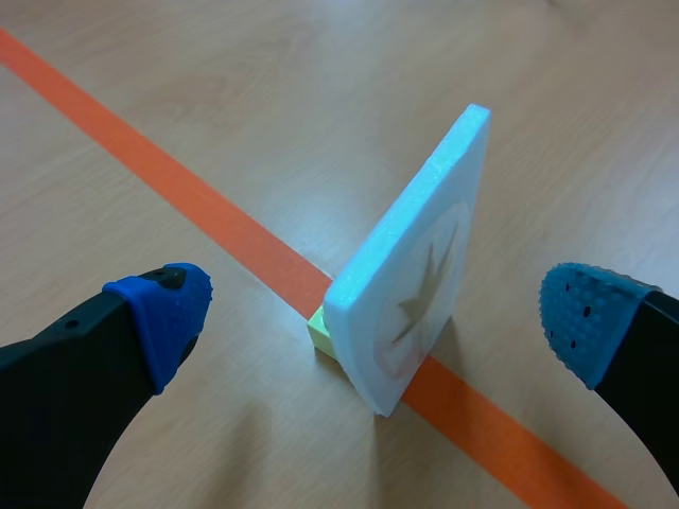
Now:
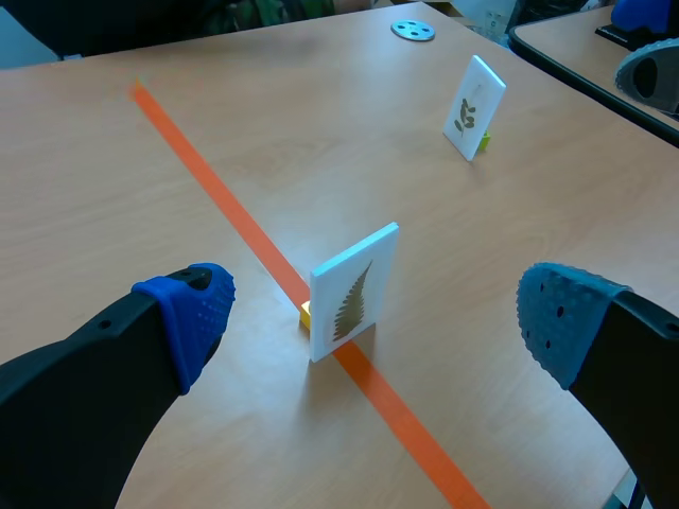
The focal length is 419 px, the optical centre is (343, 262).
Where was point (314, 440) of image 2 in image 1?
out of view
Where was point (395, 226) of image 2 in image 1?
moved
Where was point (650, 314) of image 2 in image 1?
on the gripper
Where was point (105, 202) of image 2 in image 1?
out of view
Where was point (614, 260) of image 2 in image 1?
out of view
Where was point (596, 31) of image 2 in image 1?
out of view
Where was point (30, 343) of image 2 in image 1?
out of view
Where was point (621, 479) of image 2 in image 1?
out of view
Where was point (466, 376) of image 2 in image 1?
out of view
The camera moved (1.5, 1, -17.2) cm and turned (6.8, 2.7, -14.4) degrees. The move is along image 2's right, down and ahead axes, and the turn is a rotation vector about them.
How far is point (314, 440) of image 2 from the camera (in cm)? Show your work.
Match in image 1: out of view, so can't triangulate
Depth ≈ 27.3 cm
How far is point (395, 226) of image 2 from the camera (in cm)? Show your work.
Match in image 1: it moved, so can't triangulate
Depth ≈ 26.2 cm
